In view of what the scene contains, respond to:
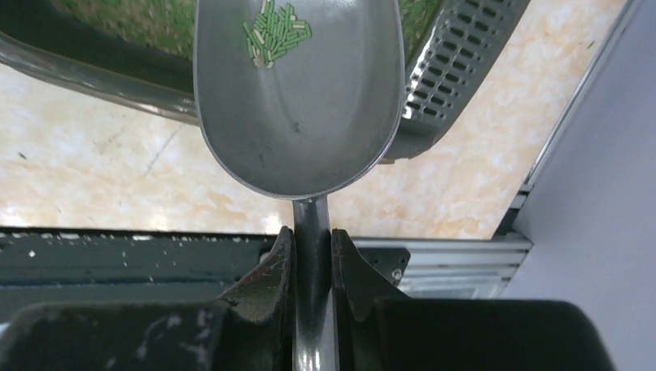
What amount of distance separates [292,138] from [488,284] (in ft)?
1.75

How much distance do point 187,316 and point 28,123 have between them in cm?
34.3

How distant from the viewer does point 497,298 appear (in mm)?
601

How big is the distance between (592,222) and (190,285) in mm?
511

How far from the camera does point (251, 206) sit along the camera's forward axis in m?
0.38

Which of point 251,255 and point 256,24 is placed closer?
point 256,24

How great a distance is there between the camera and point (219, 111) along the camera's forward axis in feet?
0.46

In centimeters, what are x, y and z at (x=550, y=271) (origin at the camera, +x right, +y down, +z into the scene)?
(32.4, 12.5, 50.5)

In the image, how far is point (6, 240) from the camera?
32.6cm

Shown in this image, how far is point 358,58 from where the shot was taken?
0.468 feet

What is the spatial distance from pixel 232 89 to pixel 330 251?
78 millimetres

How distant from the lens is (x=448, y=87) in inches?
10.89

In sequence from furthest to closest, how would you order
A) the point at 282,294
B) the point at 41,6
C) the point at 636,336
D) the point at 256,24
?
the point at 636,336, the point at 41,6, the point at 256,24, the point at 282,294

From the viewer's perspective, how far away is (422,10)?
309 millimetres

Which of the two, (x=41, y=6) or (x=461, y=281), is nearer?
(x=41, y=6)

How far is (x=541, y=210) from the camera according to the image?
1.716 ft

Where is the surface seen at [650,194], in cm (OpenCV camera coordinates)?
(37.0, 1.0, 39.5)

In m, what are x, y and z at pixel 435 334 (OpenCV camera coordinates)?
(0.010, 0.013, 0.032)

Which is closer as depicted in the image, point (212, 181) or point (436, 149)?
point (212, 181)

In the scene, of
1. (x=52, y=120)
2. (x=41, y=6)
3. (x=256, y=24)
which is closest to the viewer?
(x=256, y=24)

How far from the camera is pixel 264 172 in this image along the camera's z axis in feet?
0.44

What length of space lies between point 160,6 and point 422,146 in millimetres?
227

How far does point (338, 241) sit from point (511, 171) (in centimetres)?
40.2
